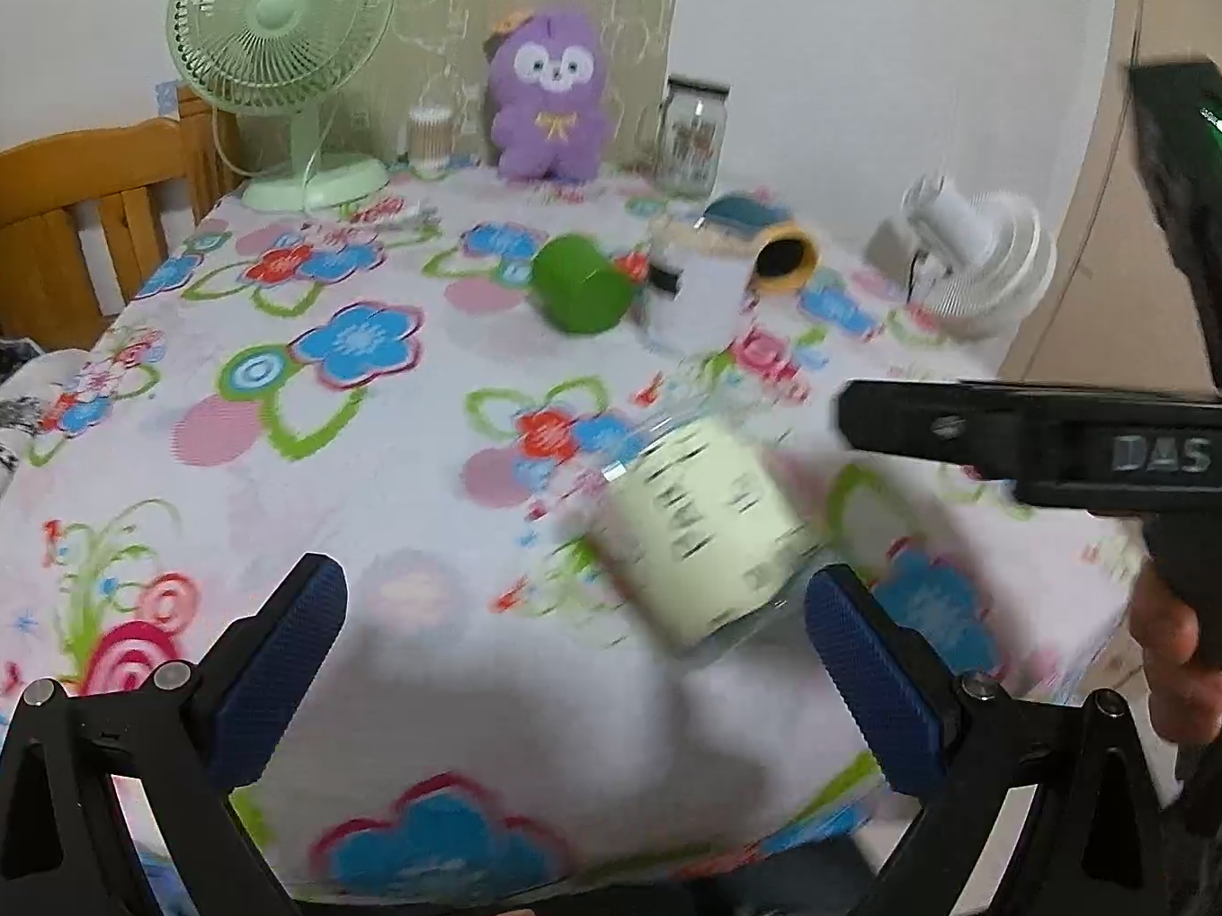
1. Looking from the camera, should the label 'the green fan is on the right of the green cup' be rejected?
yes
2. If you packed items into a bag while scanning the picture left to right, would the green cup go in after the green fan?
yes
